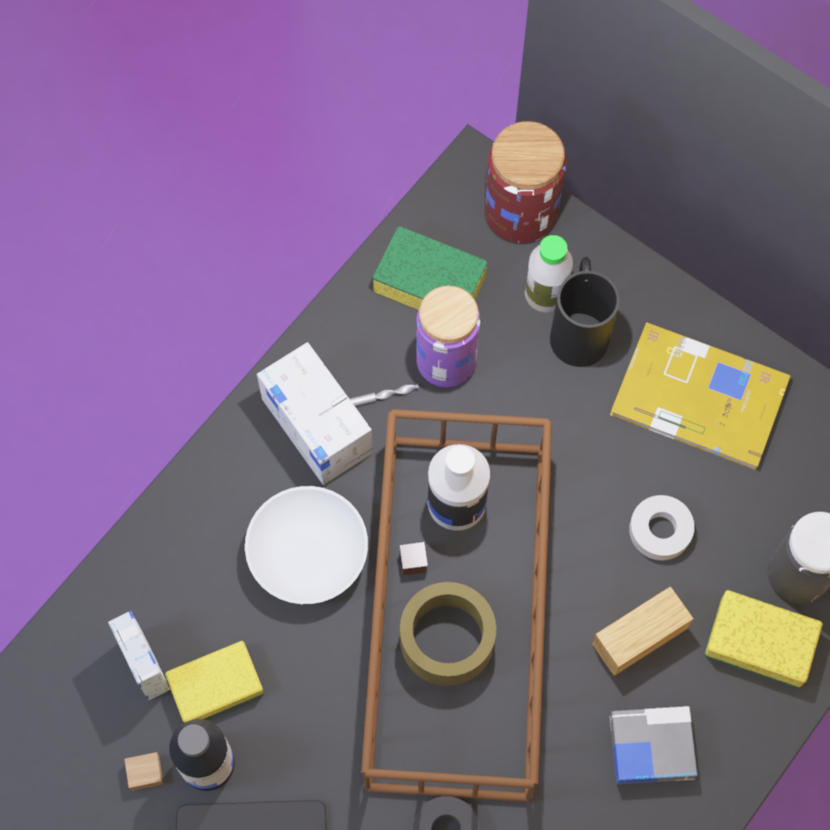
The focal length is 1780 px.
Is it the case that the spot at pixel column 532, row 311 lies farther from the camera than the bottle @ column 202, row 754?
yep
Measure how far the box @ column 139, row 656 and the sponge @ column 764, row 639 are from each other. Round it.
approx. 0.7 metres
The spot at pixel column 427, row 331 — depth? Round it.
approx. 1.9 metres
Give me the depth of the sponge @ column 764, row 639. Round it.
approx. 1.9 metres
